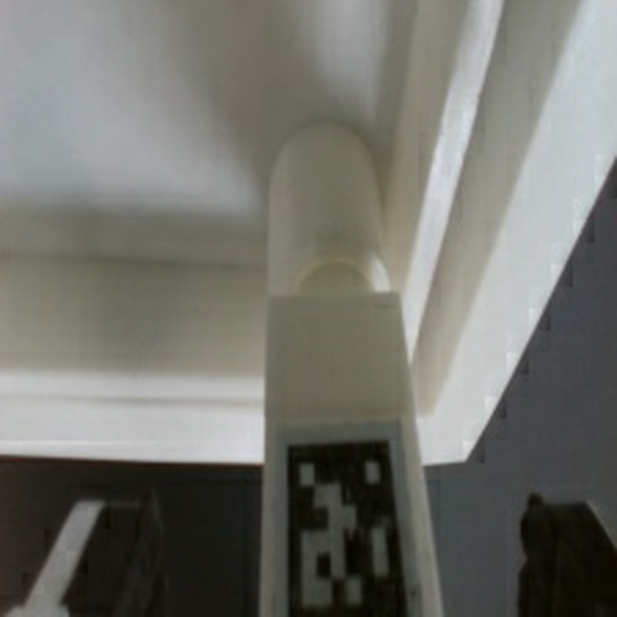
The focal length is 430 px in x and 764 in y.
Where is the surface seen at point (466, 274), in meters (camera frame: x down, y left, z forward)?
(-0.004, -0.041, 0.117)

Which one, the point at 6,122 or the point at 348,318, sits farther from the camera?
the point at 6,122

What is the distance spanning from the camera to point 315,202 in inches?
4.42

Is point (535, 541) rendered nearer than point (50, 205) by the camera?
Yes

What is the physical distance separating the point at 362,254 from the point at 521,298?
46 millimetres

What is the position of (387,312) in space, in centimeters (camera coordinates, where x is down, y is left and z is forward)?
(0.1, -1.7, 9.9)

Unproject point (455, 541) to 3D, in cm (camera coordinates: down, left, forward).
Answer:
(7.9, -8.4, 25.7)

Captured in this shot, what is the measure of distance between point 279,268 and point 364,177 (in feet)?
0.09

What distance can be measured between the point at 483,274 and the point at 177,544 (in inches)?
7.52

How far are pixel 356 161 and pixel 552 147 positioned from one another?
4.7 cm

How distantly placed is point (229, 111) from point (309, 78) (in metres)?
0.02

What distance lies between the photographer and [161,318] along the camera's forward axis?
0.14m

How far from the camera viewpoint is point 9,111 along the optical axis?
4.60 inches

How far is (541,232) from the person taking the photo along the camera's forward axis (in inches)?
4.23

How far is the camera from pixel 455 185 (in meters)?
0.11

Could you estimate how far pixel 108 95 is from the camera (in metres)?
0.12

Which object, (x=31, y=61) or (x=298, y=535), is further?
(x=31, y=61)

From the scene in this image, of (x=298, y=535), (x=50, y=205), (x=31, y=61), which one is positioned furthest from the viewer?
(x=50, y=205)

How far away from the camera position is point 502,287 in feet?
0.38

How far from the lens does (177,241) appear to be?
0.14 m

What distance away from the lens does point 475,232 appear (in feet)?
0.37

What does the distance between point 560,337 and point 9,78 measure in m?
0.19

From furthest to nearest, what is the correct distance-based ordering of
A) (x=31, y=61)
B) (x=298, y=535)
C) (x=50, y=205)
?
1. (x=50, y=205)
2. (x=31, y=61)
3. (x=298, y=535)
